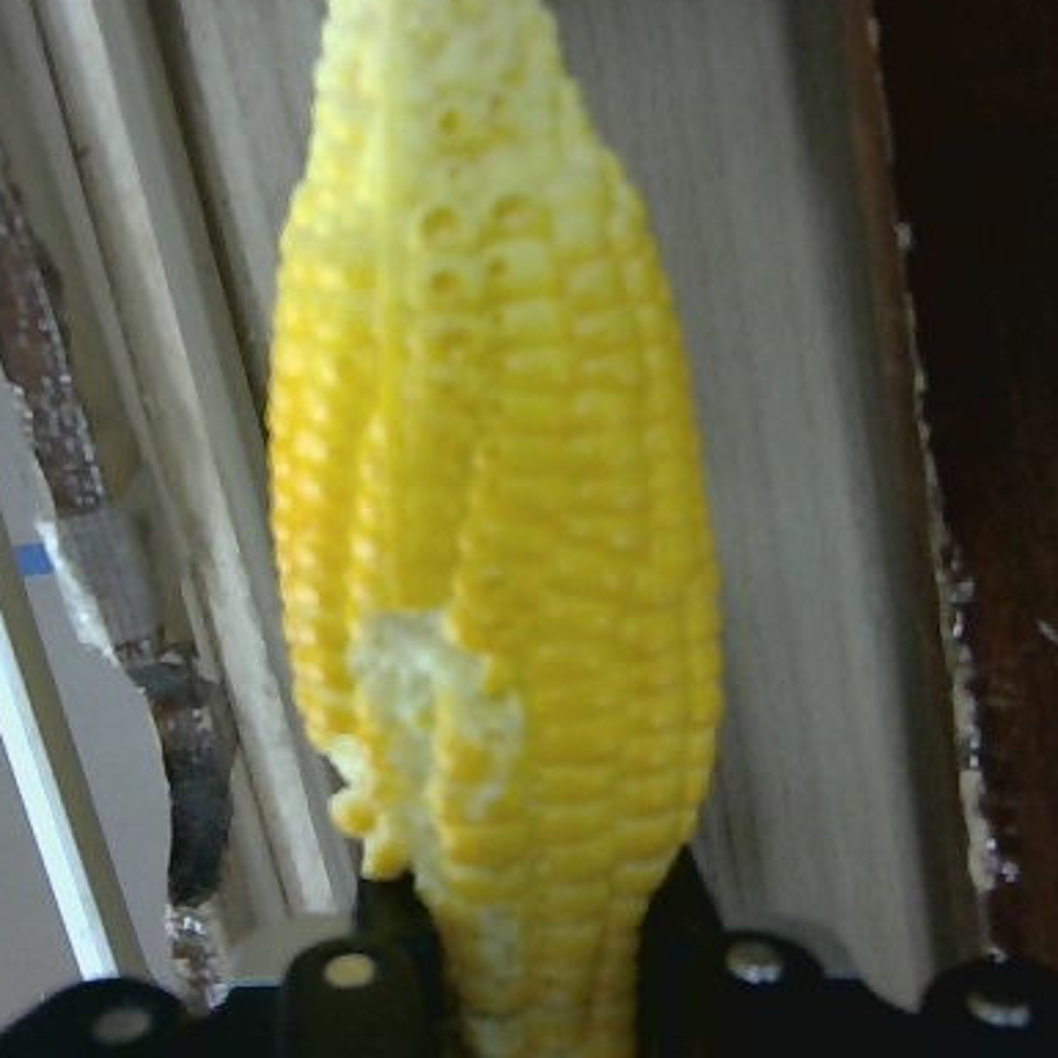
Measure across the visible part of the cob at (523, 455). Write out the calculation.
Physical span ≈ 4.2 cm
Opposite edges: (269, 462), (701, 451)
Span in pixels = sqrt((701 - 269)^2 + (462 - 451)^2) = 432 px
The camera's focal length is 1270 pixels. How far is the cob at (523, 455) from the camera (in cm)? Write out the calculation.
Depth = focal length * physical span / span in pixels = 1270 * 4.2 / 432 = 12.3 cm
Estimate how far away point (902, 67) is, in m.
0.149
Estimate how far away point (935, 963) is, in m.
0.198
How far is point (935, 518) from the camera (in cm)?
16.3
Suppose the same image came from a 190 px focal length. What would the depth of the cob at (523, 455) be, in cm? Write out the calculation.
Depth = focal length * physical span / span in pixels = 190 * 4.2 / 432 = 1.8 cm
